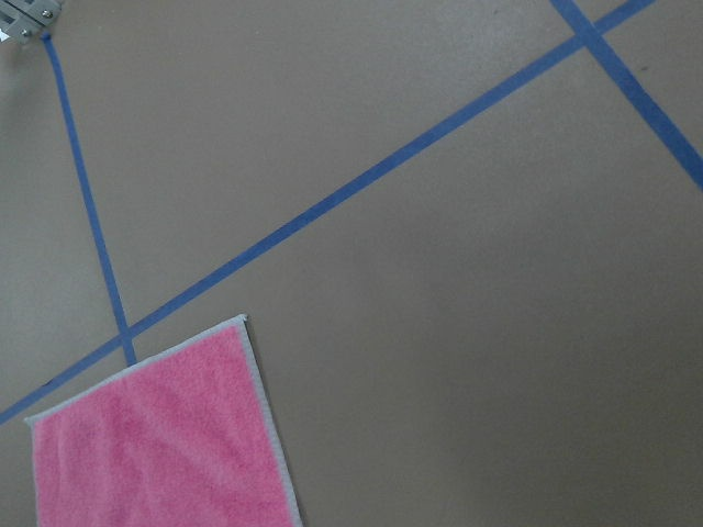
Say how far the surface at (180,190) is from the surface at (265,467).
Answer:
Approx. 8.8 inches
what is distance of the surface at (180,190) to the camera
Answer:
Approx. 16.2 inches
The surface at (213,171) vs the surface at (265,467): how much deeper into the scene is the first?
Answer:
Approx. 2.9 inches
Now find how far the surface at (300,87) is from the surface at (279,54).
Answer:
Approx. 1.5 inches
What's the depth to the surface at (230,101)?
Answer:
Approx. 16.1 inches
